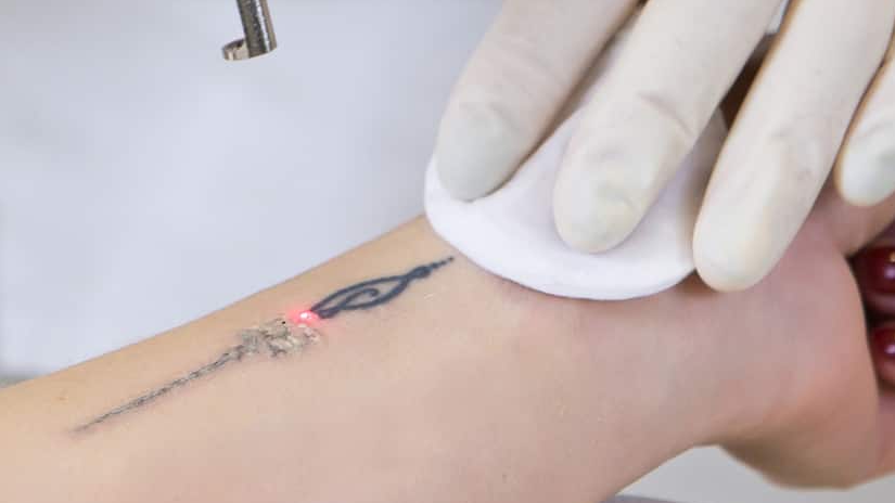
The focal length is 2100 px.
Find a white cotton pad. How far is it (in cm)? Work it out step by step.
Location: (536, 236)
Opposite edges: (434, 228), (693, 219)
Apparent size = sqrt((693 - 434)^2 + (228 - 219)^2) = 259 px
Real size ≈ 5.2 cm
Depth = focal length * real size / apparent size = 2100 * 5.2 / 259 = 42.2 cm
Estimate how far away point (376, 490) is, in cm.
39.3
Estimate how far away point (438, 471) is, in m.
0.399
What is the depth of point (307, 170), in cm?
57.9
